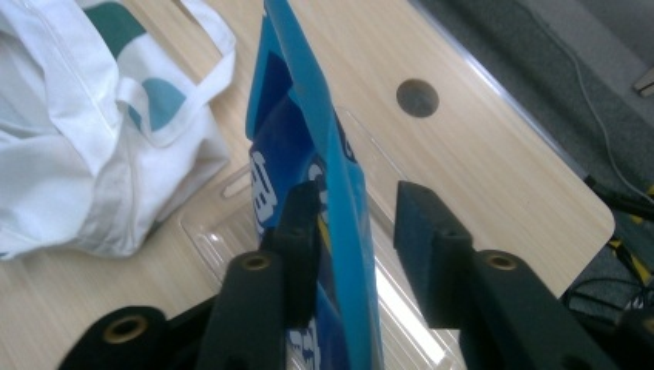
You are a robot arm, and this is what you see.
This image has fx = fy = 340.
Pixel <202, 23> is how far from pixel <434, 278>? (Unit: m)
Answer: 0.386 metres
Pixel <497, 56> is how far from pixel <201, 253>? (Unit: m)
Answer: 1.222 metres
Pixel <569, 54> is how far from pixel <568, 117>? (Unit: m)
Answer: 0.257 metres
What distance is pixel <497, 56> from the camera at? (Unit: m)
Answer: 1.156 metres
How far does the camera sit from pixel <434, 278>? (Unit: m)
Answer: 0.075 metres
